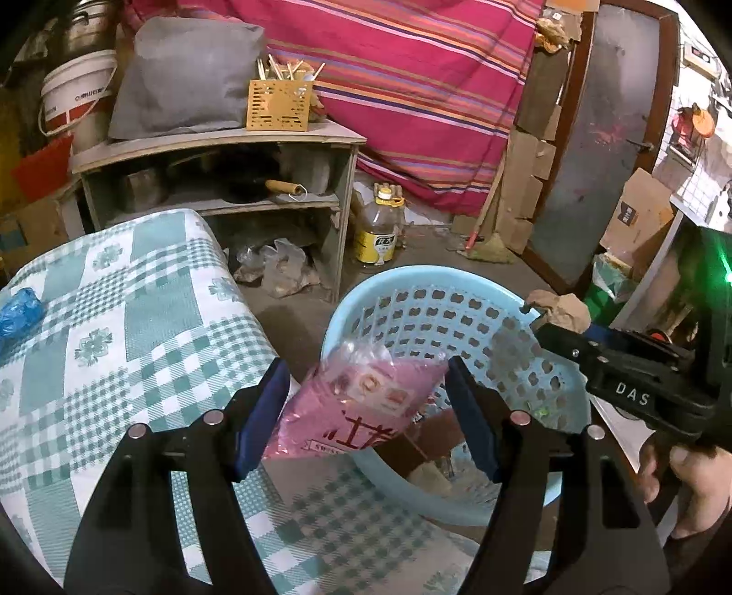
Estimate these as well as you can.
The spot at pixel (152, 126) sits 0.508 m from the camera.
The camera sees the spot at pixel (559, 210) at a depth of 1.245 m.
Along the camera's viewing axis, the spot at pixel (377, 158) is 1.094 m out.
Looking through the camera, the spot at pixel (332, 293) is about 0.955 m away.
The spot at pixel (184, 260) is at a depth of 0.265 m.
